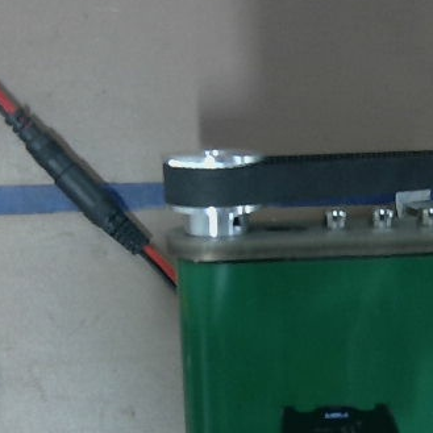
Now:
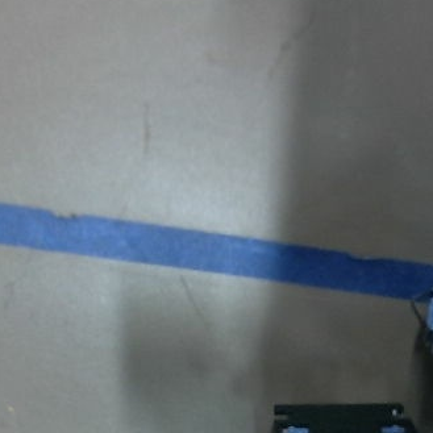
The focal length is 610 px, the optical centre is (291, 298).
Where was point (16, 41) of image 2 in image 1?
out of view
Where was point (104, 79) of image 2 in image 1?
out of view
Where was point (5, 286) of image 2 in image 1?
out of view
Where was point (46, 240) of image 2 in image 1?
out of view
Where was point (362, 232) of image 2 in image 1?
out of view
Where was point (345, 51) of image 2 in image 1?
out of view
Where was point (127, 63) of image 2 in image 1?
out of view
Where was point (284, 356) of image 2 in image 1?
out of view
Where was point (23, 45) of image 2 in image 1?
out of view
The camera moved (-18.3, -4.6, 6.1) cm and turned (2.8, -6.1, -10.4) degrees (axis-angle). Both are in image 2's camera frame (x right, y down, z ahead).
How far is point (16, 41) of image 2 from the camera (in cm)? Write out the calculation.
In image 1: out of view, so can't triangulate
Depth ≈ 13.8 cm
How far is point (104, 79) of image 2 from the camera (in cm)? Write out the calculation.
In image 1: out of view, so can't triangulate
Depth ≈ 14.0 cm
